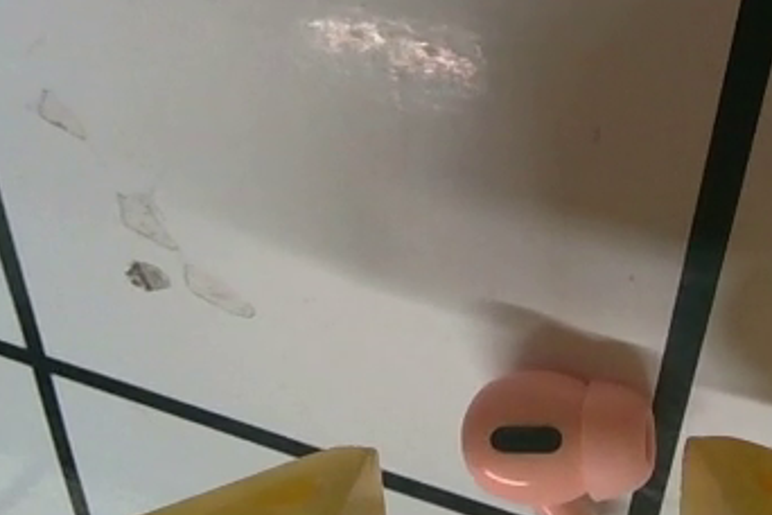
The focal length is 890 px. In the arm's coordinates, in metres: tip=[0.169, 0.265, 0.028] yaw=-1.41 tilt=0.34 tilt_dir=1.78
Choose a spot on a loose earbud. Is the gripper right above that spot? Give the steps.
Loose earbud: at (556, 441)
Going straight down, the gripper lands at: (556, 428)
Gap right in the picture: about 0.000 m
Gap up in the picture: about -0.002 m
Picture right, in the arm's axes = (cos(yaw), sin(yaw)) = (cos(-1.41), sin(-1.41)) = (0.160, -0.987)
Picture up, in the arm's axes = (-sin(yaw), cos(yaw)) = (0.987, 0.160)
Move = gap right * picture right + gap up * picture up = 0.000 * (0.160, -0.987) + (-0.002) * (0.987, 0.160) = (-0.002, 0.000) m
Target = tip + move = (0.169, 0.265) + (-0.002, 0.000) = (0.167, 0.265) m
Distance to move = sqrt((-0.002)^2 + 0.000^2) = 0.002 m
Lined up (within 0.02 m)? 0.002 < 0.02, so yes
